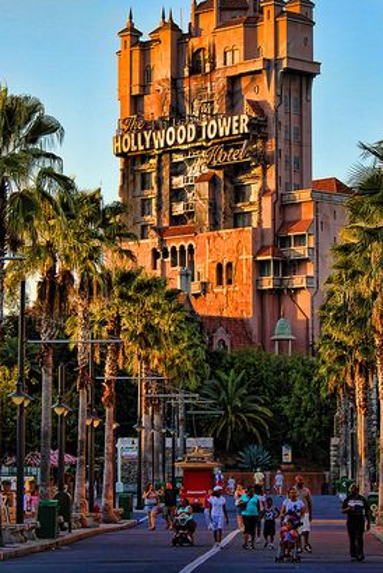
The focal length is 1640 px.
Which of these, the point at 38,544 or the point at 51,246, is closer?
the point at 38,544

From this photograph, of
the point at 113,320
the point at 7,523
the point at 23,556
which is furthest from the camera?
the point at 113,320

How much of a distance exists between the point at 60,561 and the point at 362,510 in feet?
22.0

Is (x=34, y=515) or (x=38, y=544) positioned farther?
(x=34, y=515)

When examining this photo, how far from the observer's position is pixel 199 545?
46321 millimetres

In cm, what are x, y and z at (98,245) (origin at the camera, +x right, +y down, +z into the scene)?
(-325, -144, 5755)

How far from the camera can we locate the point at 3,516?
148ft

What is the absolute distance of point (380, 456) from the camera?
6507 centimetres

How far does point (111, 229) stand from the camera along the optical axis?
59.1 m

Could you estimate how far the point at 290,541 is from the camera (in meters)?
35.3

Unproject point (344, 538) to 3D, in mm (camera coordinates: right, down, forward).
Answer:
(4666, 7689, 50286)

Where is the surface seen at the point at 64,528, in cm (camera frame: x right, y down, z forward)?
(-399, 765, 5206)

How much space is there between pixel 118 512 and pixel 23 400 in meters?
22.6

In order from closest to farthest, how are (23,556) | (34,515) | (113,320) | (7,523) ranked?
(23,556), (7,523), (34,515), (113,320)

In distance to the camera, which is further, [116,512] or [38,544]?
[116,512]

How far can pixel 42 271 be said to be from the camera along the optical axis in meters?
53.8

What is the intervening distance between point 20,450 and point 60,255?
36.4 feet

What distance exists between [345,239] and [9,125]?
2319 centimetres

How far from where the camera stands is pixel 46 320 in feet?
177

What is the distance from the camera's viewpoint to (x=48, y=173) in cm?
4321

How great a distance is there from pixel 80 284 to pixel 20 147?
53.3ft

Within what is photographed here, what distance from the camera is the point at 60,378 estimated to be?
62.2 metres

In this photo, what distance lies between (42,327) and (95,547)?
1108cm
